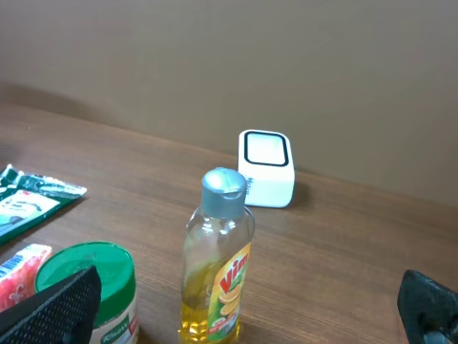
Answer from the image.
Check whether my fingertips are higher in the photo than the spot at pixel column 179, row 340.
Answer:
Yes.
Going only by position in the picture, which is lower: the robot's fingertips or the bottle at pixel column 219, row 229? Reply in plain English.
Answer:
In the picture, the robot's fingertips appear lower than the bottle at pixel column 219, row 229.
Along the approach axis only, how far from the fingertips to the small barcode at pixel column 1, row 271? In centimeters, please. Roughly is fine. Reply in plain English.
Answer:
Moving straight along its axis, the tool tip reaches the level of the small barcode at pixel column 1, row 271 after 12 cm.
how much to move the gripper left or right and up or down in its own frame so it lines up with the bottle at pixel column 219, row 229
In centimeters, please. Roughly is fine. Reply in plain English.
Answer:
The sideways and vertical offset from the gripper's axis to the bottle at pixel column 219, row 229 is 2 cm to the left and 5 cm down.
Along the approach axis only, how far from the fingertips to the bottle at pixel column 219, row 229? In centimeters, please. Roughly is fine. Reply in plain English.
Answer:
Moving straight along its axis, the tool tip reaches the level of the bottle at pixel column 219, row 229 after 10 cm.
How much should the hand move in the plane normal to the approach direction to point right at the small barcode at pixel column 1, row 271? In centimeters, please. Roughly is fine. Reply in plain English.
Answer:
The in-plane displacement from the gripper axis to the small barcode at pixel column 1, row 271 amounts to 20 cm to the left and 11 cm down.
